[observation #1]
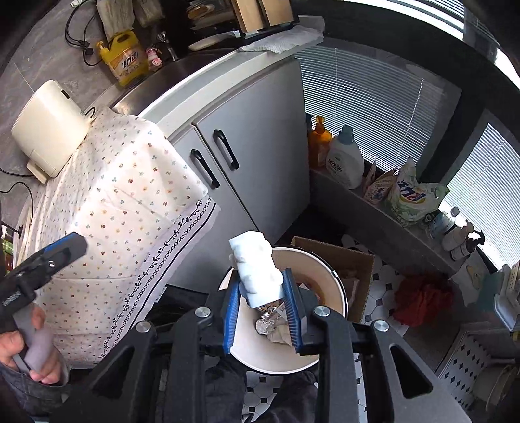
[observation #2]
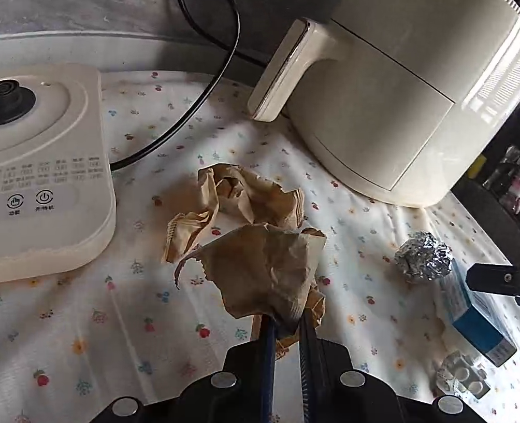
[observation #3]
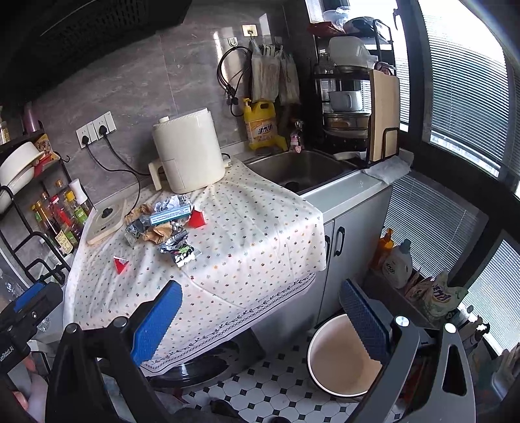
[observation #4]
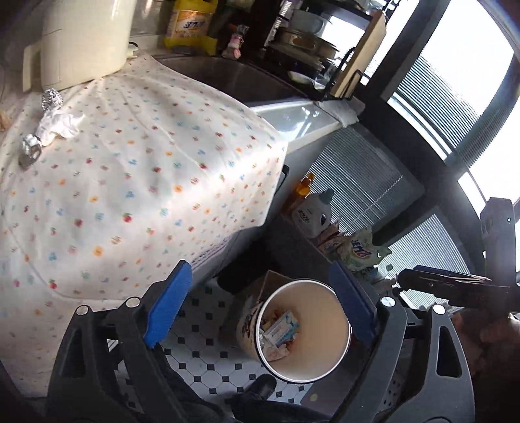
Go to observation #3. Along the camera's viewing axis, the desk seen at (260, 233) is 16.9 in out.
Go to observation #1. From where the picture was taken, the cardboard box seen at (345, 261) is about 25.1 in away.
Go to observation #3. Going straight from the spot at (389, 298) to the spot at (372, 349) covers 40.6 in.
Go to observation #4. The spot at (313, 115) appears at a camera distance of 15.9 in.
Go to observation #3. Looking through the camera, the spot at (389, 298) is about 32.3 in away.
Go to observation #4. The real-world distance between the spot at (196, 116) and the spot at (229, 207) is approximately 4.9 in.
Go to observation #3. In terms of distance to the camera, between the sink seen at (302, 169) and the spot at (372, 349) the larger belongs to the sink seen at (302, 169).
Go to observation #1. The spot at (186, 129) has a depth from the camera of 12.2 in.
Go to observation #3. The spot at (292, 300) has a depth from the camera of 23.5 in.
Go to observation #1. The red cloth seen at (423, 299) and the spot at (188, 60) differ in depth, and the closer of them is the spot at (188, 60).
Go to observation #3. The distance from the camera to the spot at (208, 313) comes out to 16.7 in.
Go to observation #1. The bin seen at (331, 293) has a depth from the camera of 13.3 in.
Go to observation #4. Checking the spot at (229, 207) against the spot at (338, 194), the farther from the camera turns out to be the spot at (338, 194).
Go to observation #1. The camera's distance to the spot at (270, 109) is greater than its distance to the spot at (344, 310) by 5.3 in.
